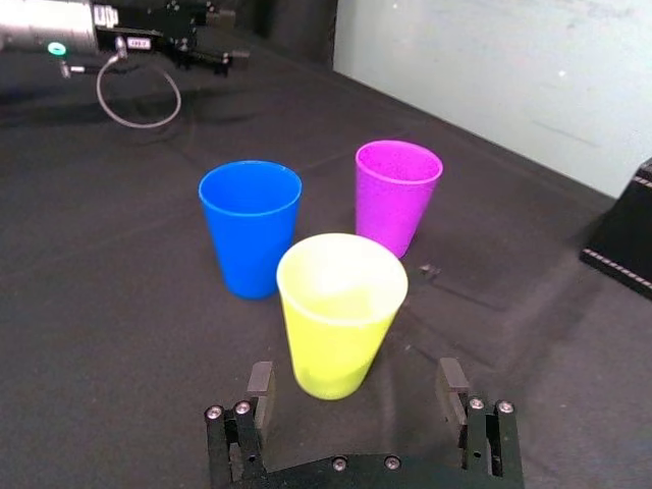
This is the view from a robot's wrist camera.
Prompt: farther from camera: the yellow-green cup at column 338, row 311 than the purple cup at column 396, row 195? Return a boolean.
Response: False

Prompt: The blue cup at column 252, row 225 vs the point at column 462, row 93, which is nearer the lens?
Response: The blue cup at column 252, row 225

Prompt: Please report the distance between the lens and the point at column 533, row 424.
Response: 9.2 inches

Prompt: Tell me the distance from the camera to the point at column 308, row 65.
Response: 28.0 inches

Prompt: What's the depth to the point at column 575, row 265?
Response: 13.8 inches

